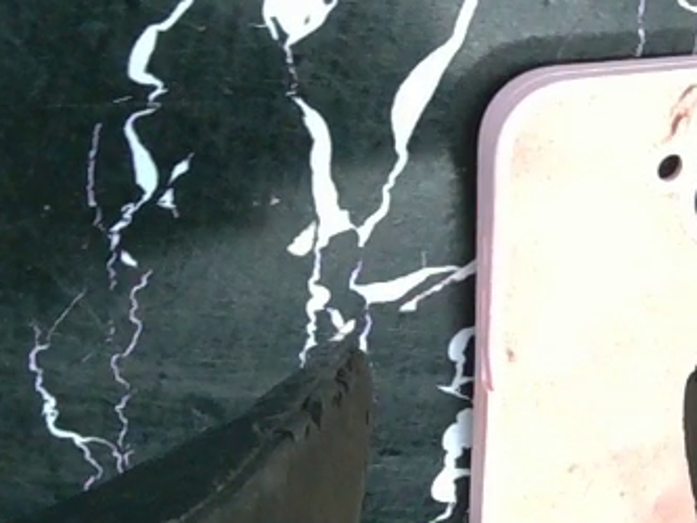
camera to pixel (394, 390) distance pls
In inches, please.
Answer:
Maybe 8.1 in.
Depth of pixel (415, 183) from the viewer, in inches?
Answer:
I'd estimate 7.1 in.
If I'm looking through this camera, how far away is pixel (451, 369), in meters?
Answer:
It's 0.207 m away.
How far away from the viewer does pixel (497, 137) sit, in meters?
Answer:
I'd estimate 0.170 m.
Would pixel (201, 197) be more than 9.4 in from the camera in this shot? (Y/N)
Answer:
N
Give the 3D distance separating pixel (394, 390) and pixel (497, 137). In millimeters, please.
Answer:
That's roughly 66 mm.
